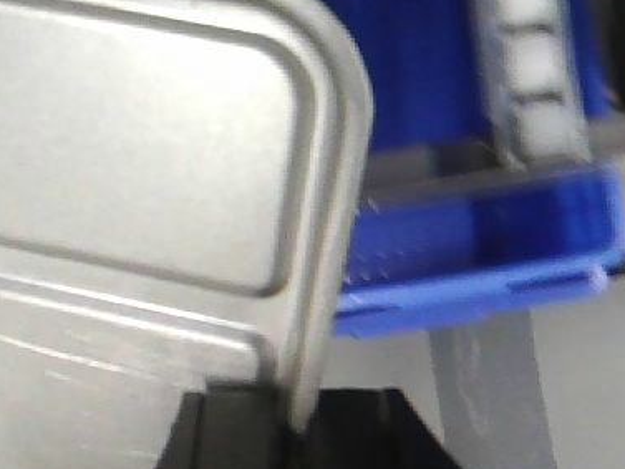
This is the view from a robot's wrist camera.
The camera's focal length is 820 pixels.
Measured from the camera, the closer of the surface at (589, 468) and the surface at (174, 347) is the surface at (174, 347).
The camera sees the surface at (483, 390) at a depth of 1161 mm.
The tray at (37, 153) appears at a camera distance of 128 mm.
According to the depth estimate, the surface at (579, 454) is 955 mm from the camera.
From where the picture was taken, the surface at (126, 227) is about 129 mm away.
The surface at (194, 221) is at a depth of 129 mm.
